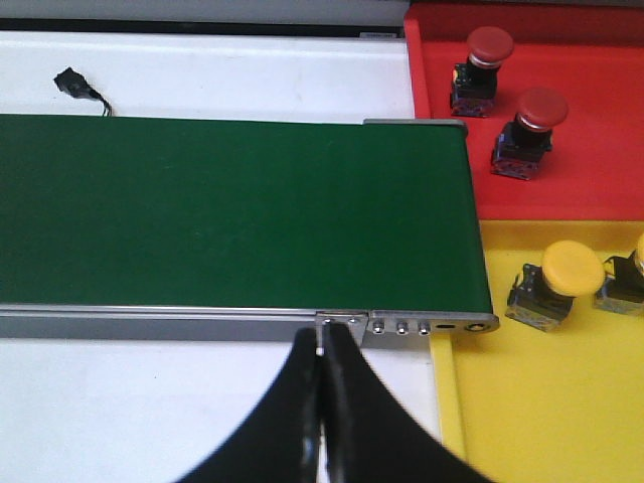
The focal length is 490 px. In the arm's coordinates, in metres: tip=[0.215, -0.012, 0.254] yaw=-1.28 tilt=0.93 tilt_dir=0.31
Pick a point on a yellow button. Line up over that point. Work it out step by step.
Yellow button: at (574, 271)
Going straight down, the gripper lands at: (344, 481)
Offset right in the image ~ 0.149 m
Offset up in the image ~ 0.105 m
Image right, in the arm's axes = (cos(yaw), sin(yaw)) = (cos(-1.28), sin(-1.28)) = (0.287, -0.958)
Image up, in the arm's axes = (-sin(yaw), cos(yaw)) = (0.958, 0.287)
Move = offset right * image right + offset up * image up = 0.149 * (0.287, -0.958) + 0.105 * (0.958, 0.287) = (0.143, -0.113) m
Target = tip + move = (0.215, -0.012) + (0.143, -0.113) = (0.358, -0.125) m
Length of the move = sqrt(0.143**2 + (-0.113)**2) = 0.182 m
Lined up before the move (within 0.02 m)? 0.182 >= 0.02, so no
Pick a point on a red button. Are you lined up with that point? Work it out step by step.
Red button: at (490, 44)
Going straight down, the gripper lands at: (344, 481)
Offset right in the image ~ 0.137 m
Offset up in the image ~ 0.307 m
Image right, in the arm's axes = (cos(yaw), sin(yaw)) = (cos(-1.28), sin(-1.28)) = (0.287, -0.958)
Image up, in the arm's axes = (-sin(yaw), cos(yaw)) = (0.958, 0.287)
Move = offset right * image right + offset up * image up = 0.137 * (0.287, -0.958) + 0.307 * (0.958, 0.287) = (0.333, -0.043) m
Target = tip + move = (0.215, -0.012) + (0.333, -0.043) = (0.548, -0.055) m
Length of the move = sqrt(0.333**2 + (-0.043)**2) = 0.336 m
Lined up (within 0.02 m)? 0.336 >= 0.02, so no
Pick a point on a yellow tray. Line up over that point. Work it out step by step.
Yellow tray: at (539, 407)
Going straight down, the gripper lands at: (344, 481)
Offset right in the image ~ 0.136 m
Offset up in the image ~ 0.042 m
Image right, in the arm's axes = (cos(yaw), sin(yaw)) = (cos(-1.28), sin(-1.28)) = (0.287, -0.958)
Image up, in the arm's axes = (-sin(yaw), cos(yaw)) = (0.958, 0.287)
Move = offset right * image right + offset up * image up = 0.136 * (0.287, -0.958) + 0.042 * (0.958, 0.287) = (0.079, -0.118) m
Target = tip + move = (0.215, -0.012) + (0.079, -0.118) = (0.294, -0.130) m
Length of the move = sqrt(0.079**2 + (-0.118)**2) = 0.142 m
Lined up before the move (within 0.02 m)? 0.142 >= 0.02, so no
